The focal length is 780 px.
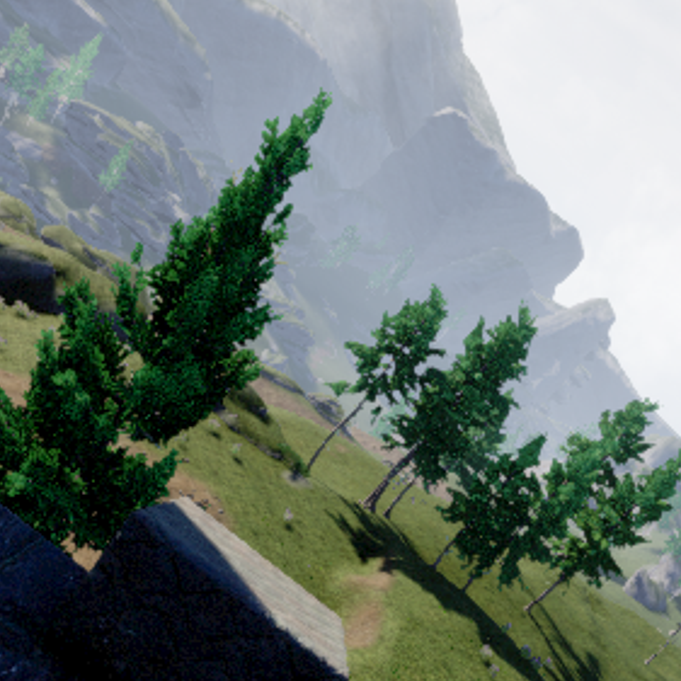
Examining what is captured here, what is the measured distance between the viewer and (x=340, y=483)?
44.4 meters

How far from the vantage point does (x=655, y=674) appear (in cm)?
4835

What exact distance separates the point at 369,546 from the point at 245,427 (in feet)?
28.7

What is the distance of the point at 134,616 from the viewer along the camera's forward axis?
387 cm

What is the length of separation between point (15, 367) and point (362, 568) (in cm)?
1827

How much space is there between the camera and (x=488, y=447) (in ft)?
199

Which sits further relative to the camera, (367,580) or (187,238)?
(367,580)

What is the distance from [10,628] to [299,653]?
154 centimetres

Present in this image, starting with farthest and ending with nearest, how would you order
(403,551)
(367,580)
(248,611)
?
(403,551)
(367,580)
(248,611)

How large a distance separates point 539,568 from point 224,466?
26777 mm

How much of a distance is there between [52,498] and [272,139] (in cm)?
528

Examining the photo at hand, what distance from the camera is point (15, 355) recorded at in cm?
3694

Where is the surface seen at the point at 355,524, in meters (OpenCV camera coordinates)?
(0.79, 9.57, 38.79)

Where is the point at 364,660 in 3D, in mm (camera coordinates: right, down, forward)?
(919, 11964, 27663)

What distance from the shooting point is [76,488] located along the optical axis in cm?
1086

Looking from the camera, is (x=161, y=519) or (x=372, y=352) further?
(x=372, y=352)

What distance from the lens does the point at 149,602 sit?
3.83 metres

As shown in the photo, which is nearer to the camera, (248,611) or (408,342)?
(248,611)

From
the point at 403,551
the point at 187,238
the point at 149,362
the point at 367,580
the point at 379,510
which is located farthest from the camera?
the point at 379,510

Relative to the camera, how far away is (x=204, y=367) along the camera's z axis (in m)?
10.6

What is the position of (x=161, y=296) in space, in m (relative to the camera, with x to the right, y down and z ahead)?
(-2.47, -0.54, 11.02)

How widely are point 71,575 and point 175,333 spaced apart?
597 centimetres

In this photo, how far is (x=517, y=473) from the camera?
37.4 m
